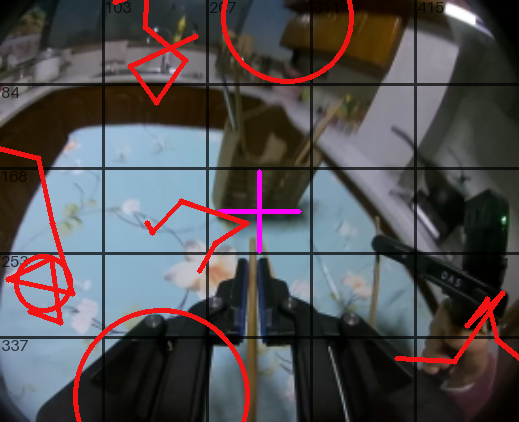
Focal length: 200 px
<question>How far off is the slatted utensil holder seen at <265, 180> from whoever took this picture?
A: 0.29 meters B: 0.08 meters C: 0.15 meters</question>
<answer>A: 0.29 meters</answer>
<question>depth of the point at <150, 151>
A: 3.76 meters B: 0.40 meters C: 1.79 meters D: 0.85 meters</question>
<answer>B: 0.40 meters</answer>
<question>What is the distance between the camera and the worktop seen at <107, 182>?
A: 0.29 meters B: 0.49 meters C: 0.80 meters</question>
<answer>A: 0.29 meters</answer>
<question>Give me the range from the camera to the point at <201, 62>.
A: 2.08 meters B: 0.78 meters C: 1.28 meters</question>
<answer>C: 1.28 meters</answer>
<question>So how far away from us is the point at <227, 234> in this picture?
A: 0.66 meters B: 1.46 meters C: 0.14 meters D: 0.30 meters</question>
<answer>D: 0.30 meters</answer>
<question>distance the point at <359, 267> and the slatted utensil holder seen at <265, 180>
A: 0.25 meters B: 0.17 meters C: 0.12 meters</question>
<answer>A: 0.25 meters</answer>
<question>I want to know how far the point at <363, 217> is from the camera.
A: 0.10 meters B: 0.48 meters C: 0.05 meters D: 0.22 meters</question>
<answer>B: 0.48 meters</answer>
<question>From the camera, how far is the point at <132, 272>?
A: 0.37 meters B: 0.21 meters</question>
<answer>B: 0.21 meters</answer>
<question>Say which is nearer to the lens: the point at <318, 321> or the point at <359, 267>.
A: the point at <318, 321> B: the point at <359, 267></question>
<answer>A: the point at <318, 321></answer>
